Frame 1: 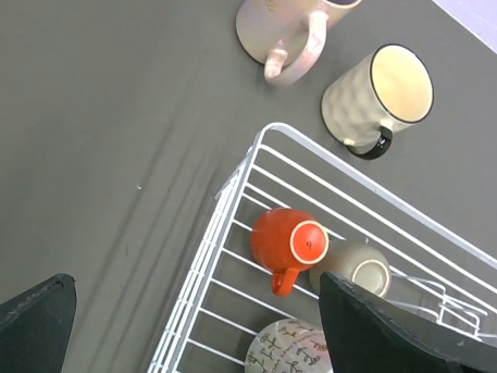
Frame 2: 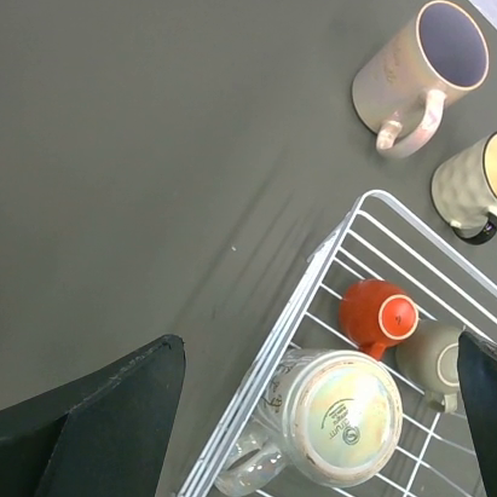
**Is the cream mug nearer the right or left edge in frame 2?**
Right.

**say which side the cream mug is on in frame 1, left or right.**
Right.

